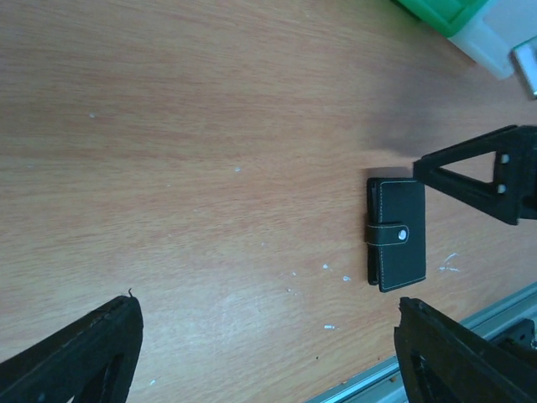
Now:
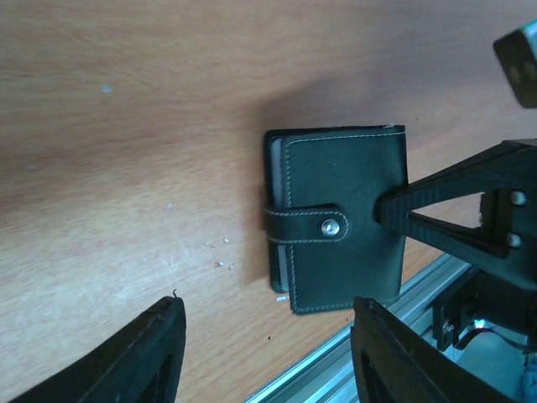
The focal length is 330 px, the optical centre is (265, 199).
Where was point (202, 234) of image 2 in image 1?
[279, 266]
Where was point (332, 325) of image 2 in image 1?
[366, 360]
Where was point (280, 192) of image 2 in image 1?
moved
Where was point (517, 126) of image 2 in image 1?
hidden
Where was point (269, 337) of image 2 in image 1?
[317, 358]
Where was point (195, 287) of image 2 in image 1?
[271, 304]
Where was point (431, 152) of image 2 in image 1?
[451, 226]
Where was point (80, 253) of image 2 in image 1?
[210, 267]
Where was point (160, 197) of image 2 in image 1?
[257, 237]
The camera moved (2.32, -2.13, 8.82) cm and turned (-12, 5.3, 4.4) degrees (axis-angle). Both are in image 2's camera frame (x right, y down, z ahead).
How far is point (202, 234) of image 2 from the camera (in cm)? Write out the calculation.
In image 1: (279, 266)
Lens distortion: small
Without the rotation = (279, 266) rotated by (12, -5.3, -4.4) degrees = (251, 196)
Disparity in x = 251 − 202 = 49 px
Pixels from centre = 251 − 265 = -14 px
Depth = (focal length × move right − pixels from centre × move ahead) ÷ disparity = (330 × 2.32 − (-14) × 8.82) ÷ 49 = (765.6 − (-123.48)) ÷ 49 = 889.08 ÷ 49 = 18.1 cm
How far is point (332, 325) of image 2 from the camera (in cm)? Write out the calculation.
In image 1: (366, 360)
Lens distortion: small
Without the rotation = (366, 360) rotated by (12, -5.3, -4.4) degrees = (336, 273)
Disparity in y = 273 − 325 = -52 px
Pixels from centre = 273 − 199 = 74 px
Depth = (focal length × move down − pixels from centre × move ahead) ÷ disparity = (330 × (-2.13) − 74 × 8.82) ÷ (-52) = (-702.9 − 652.68) ÷ (-52) = -1355.58 ÷ (-52) = 26.1 cm
